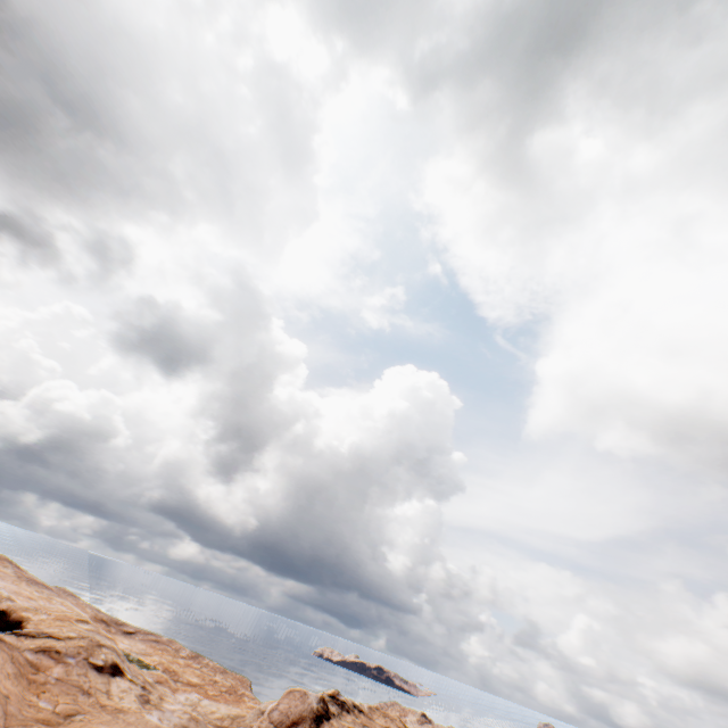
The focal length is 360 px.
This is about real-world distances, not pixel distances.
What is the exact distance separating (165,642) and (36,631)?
90.5ft

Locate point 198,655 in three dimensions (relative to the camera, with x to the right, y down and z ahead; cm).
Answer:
(-2251, 3968, 4950)

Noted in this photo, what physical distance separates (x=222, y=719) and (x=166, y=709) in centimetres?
1171

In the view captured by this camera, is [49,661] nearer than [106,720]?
No

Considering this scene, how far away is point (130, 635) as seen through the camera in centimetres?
4709

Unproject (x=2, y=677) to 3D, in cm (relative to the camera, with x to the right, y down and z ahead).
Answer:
(-2094, 1817, 2111)

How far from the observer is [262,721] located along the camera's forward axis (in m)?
35.7

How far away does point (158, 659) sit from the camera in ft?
144

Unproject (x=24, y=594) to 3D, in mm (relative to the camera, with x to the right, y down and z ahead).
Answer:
(-35330, 23968, 37875)

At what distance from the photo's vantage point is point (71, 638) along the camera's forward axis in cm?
2822

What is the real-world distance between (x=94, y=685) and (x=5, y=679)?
21.7 ft

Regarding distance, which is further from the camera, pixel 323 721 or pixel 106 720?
pixel 323 721

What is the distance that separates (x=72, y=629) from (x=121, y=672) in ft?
17.7

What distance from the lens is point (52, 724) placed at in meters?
21.3

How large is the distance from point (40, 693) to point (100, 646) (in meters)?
6.75

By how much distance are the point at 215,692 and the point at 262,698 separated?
40346mm

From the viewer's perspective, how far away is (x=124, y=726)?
2330 centimetres

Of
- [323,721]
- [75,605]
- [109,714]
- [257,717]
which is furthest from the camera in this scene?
[75,605]

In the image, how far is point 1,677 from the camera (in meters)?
21.0

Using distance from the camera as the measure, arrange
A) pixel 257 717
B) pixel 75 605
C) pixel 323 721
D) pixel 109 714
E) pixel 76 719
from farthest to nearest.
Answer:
pixel 75 605
pixel 257 717
pixel 323 721
pixel 109 714
pixel 76 719

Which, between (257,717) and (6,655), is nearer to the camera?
(6,655)

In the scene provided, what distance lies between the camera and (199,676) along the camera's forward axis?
44594mm

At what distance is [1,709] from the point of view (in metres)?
19.4
